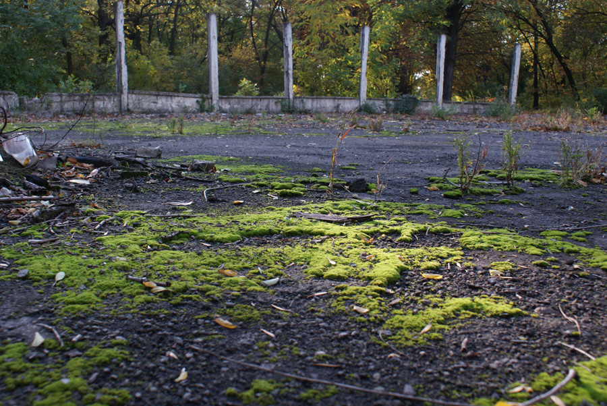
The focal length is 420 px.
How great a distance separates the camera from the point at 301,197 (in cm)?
339

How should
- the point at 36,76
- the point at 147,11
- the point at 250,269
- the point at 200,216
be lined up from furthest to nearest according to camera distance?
the point at 147,11
the point at 36,76
the point at 200,216
the point at 250,269

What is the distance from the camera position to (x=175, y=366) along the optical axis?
1.28 m

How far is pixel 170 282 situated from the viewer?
5.84 feet

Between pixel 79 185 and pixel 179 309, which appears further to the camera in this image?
pixel 79 185

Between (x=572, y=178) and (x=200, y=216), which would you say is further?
(x=572, y=178)

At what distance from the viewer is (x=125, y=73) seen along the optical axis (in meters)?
12.1

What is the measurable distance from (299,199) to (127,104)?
35.0 ft

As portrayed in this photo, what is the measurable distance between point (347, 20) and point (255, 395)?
19.4 meters

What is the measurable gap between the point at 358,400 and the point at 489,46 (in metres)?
26.1

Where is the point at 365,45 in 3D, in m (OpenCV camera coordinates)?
(2.20, -5.55, 14.76)

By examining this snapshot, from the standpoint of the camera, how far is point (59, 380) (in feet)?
3.86

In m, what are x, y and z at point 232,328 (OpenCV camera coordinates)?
(-0.26, 0.45, 1.50)

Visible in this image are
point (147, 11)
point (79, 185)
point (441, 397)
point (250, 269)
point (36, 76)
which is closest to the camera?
point (441, 397)

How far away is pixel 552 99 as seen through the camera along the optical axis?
23.4 meters

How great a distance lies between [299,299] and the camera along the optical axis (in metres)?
1.73

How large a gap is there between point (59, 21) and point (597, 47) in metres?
23.6

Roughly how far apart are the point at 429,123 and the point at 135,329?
11749 mm

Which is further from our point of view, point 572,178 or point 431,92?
point 431,92

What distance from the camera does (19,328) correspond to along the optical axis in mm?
1410

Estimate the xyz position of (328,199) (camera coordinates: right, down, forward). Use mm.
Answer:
(200, -24, 3305)

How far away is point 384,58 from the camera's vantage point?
18.8 meters

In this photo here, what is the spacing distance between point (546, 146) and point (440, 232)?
569cm
